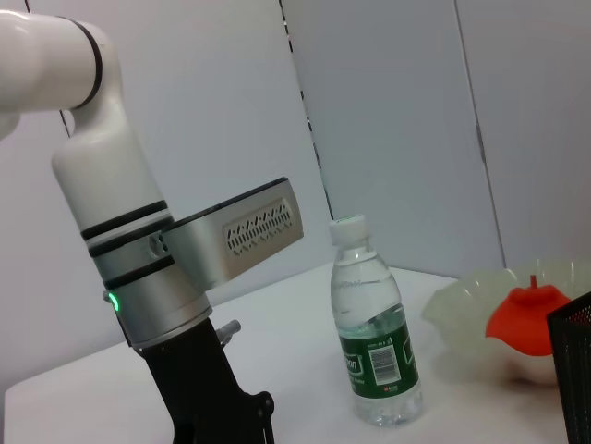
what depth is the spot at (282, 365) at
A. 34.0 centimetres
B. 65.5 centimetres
B
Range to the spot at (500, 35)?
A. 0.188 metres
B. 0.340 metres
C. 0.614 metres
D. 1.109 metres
C
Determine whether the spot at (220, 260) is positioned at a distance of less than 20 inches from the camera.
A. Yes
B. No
A
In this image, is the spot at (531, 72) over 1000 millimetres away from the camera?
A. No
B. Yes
A
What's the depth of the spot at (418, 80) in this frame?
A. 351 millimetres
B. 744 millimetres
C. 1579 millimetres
B
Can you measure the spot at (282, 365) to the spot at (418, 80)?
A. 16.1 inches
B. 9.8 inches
A
